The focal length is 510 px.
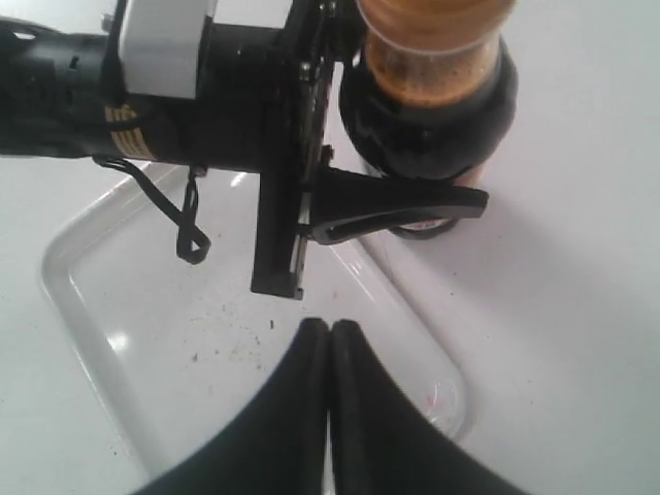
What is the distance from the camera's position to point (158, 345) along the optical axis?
1.120ft

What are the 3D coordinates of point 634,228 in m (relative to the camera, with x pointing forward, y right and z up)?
(0.313, 0.187, -0.002)

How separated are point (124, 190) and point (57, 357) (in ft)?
0.40

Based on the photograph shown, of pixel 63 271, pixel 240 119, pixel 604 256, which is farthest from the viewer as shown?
pixel 63 271

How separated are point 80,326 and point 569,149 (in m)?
0.35

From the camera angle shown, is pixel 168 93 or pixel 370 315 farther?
pixel 370 315

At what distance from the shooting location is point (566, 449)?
29.0cm

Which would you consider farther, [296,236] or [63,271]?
[63,271]

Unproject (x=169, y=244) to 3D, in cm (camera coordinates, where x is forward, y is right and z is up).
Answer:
(35.8, -11.1, -1.4)

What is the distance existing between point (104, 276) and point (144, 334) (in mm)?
53

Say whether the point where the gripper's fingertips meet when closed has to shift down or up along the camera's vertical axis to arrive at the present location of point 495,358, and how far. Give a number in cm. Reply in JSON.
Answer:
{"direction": "down", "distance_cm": 4.8}

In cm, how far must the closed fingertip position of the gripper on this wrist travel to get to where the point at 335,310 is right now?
20.9

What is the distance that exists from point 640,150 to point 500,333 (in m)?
0.15

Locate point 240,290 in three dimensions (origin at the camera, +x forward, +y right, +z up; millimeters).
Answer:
(342, -59, -44)

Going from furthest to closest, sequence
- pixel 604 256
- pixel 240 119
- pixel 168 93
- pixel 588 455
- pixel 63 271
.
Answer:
1. pixel 63 271
2. pixel 604 256
3. pixel 588 455
4. pixel 240 119
5. pixel 168 93

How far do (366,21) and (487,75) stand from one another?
1.79 inches

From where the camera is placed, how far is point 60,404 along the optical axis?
342 mm

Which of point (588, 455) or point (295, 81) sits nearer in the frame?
point (295, 81)

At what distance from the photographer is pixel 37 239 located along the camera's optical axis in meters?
0.37

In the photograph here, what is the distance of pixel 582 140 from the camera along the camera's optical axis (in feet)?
1.08

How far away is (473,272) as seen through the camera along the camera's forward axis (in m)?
0.32

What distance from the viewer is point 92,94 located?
19.6cm

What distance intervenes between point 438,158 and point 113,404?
10.86 inches

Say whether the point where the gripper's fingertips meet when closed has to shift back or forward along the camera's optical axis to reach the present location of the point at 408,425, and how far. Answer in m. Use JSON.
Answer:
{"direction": "back", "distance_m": 0.044}

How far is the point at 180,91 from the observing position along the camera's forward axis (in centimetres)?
16.1

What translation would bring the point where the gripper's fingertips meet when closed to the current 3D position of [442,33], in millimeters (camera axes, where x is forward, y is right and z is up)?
(3, 28, 78)

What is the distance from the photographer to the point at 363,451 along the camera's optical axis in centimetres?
6.8
